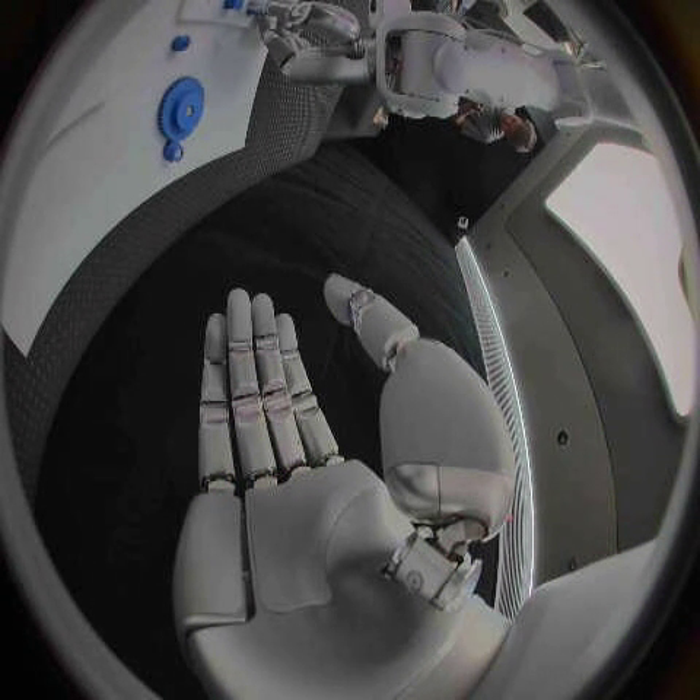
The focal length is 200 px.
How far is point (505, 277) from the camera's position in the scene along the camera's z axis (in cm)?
136.7

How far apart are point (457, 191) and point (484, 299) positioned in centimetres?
122.3

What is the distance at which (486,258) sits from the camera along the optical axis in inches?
66.92

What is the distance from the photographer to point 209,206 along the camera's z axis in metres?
0.246

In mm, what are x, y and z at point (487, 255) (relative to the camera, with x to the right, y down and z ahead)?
(1532, -790, 1680)

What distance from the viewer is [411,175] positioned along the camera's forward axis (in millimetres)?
2021

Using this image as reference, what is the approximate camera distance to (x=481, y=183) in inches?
65.59

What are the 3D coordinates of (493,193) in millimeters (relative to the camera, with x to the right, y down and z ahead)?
(1772, -1471, 1651)

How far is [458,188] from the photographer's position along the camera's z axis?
1.882 m

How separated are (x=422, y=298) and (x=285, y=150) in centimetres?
117.8

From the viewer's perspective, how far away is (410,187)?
212.4cm

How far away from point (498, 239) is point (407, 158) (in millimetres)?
1304

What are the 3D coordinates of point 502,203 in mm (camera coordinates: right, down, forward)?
(1771, -1298, 1546)

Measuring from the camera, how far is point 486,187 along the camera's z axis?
1666 mm

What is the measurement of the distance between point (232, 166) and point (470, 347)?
1734 millimetres

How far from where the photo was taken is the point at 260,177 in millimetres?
341
